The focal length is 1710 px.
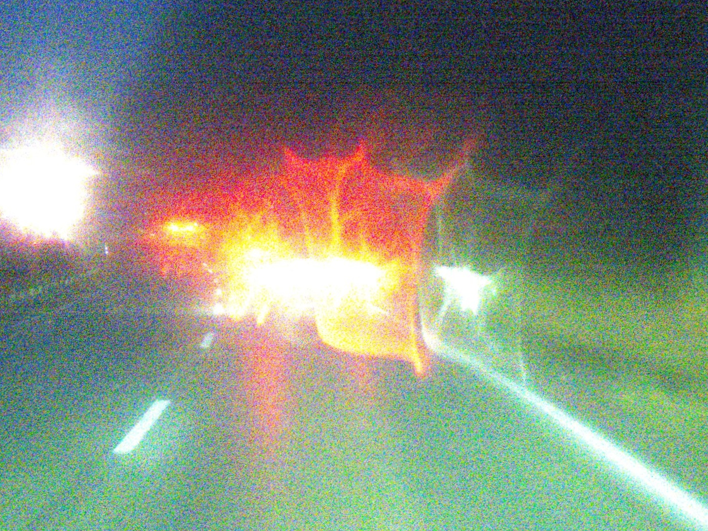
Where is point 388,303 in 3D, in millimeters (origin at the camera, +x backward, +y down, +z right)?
(-27974, 620, 562)

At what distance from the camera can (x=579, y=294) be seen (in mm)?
30261

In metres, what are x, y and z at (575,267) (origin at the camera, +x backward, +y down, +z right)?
(-36.75, 0.05, 4.77)

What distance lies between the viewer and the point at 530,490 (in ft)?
35.4

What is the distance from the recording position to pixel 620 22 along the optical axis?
39.3 meters

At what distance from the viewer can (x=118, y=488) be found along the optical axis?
34.8 ft

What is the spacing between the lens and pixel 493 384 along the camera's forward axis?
62.1 feet

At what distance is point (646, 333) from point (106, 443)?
38.3ft

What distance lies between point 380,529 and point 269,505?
1.24m

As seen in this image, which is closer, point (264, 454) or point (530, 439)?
point (264, 454)

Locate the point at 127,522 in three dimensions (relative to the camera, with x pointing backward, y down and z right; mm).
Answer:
(-9474, 1414, -1257)

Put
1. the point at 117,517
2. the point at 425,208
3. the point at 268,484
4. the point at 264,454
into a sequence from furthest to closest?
the point at 425,208, the point at 264,454, the point at 268,484, the point at 117,517

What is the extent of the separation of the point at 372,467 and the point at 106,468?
1.90 m

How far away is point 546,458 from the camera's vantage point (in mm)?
12433

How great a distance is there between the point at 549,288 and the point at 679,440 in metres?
19.5

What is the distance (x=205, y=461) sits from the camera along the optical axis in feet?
40.8

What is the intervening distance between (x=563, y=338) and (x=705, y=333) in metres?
2.95

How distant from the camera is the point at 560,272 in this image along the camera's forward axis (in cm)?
3649

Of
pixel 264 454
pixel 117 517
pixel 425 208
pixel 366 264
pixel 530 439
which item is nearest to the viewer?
pixel 117 517

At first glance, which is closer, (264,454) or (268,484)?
(268,484)

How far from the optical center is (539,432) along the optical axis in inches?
559

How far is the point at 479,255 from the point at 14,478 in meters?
19.7

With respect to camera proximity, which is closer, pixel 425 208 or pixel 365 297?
pixel 365 297
